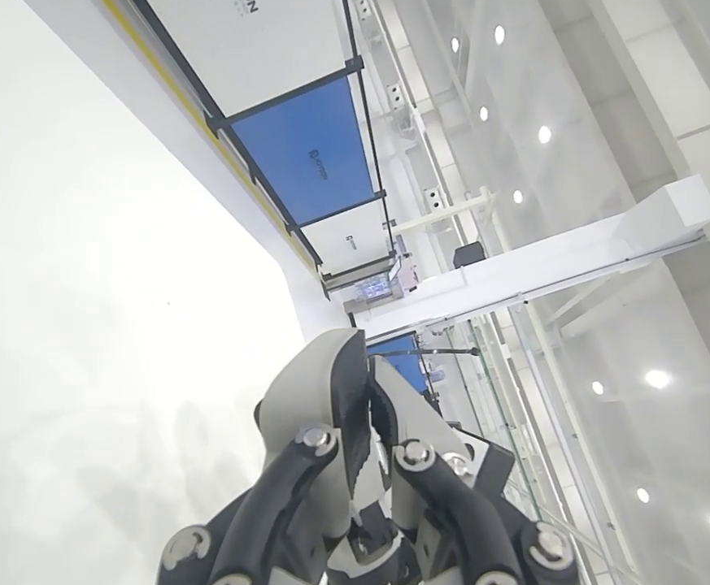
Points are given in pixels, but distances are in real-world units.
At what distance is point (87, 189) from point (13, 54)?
0.094 m

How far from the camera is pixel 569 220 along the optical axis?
3.240 m

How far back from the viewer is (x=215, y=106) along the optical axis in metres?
1.743

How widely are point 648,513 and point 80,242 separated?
14.719ft

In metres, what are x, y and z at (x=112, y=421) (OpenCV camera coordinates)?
(-0.160, 0.084, 0.242)

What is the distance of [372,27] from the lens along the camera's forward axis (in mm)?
4515

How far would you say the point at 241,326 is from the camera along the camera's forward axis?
0.510m

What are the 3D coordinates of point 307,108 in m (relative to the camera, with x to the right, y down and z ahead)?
(-0.213, -0.826, 1.860)

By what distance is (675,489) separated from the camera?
8.993ft

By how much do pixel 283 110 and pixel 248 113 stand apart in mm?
155

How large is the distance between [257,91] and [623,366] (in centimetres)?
333.2

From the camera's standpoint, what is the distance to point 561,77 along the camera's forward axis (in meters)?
2.973

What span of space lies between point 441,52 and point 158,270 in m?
5.255

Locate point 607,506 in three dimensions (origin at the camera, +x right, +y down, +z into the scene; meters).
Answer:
(2.637, 2.196, 3.614)

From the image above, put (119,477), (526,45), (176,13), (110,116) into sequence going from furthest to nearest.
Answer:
(526,45)
(176,13)
(110,116)
(119,477)

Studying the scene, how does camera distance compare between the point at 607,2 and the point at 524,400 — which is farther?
the point at 524,400

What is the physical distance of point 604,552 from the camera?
3.573 m

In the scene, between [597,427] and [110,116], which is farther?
[597,427]

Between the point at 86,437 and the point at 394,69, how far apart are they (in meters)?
4.978

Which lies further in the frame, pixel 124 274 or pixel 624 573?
pixel 624 573

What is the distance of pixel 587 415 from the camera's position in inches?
146.98

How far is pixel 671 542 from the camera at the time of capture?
2.862m

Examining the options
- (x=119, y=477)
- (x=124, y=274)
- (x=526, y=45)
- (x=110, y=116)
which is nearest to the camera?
(x=119, y=477)
